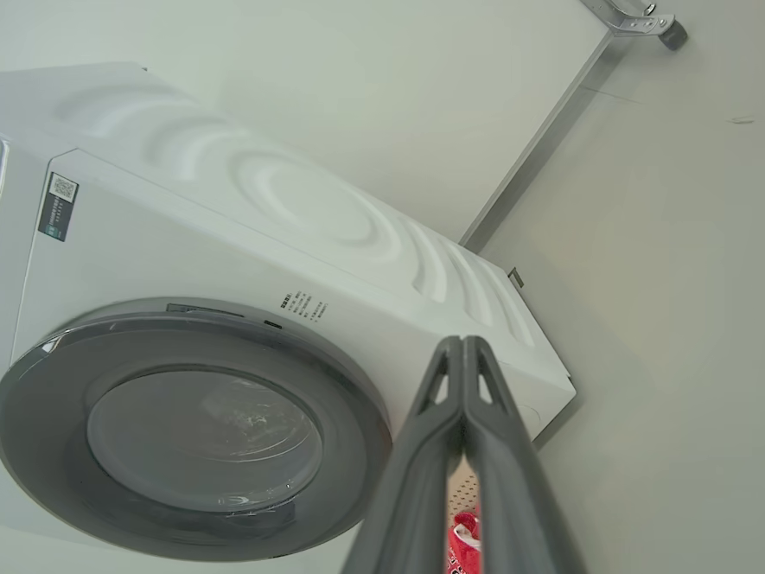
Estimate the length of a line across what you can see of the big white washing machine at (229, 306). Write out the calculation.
Actual size ≈ 59.4 cm
Endpoints: (191, 559), (256, 136)
Size in pixels = sqrt((256 - 191)^2 + (559 - 136)^2) = 428 px
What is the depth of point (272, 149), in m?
0.607
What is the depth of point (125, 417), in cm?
51.7
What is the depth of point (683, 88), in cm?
61.8
